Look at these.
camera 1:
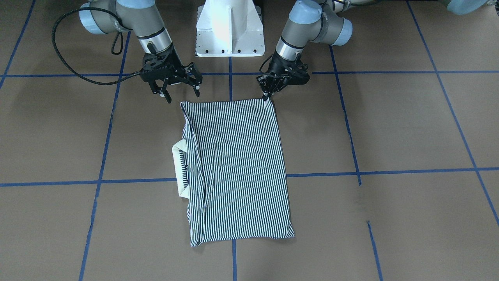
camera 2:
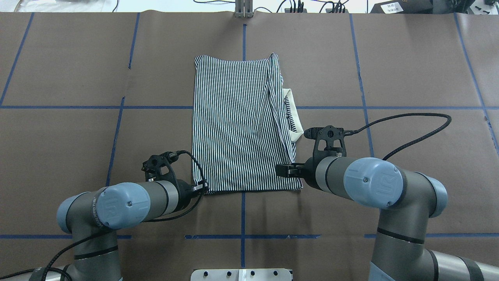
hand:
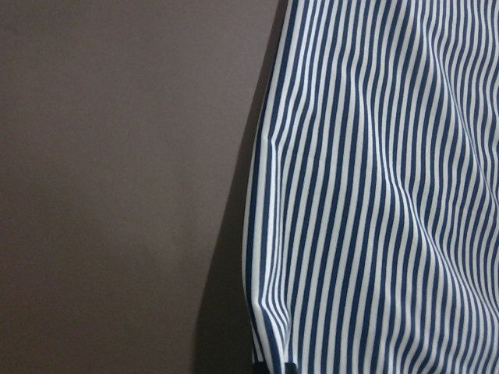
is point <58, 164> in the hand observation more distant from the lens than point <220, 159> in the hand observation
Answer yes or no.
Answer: No
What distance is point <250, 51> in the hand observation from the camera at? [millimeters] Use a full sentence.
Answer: The camera sees point <250, 51> in the hand observation at a depth of 190mm.
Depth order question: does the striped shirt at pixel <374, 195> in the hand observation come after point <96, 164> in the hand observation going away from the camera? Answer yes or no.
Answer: Yes
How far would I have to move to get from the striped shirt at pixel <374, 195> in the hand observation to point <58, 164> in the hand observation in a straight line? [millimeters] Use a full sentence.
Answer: The vector from the striped shirt at pixel <374, 195> in the hand observation to point <58, 164> in the hand observation has a length of 157mm.
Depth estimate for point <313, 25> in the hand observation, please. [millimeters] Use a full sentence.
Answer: Point <313, 25> in the hand observation has a depth from the camera of 203mm.
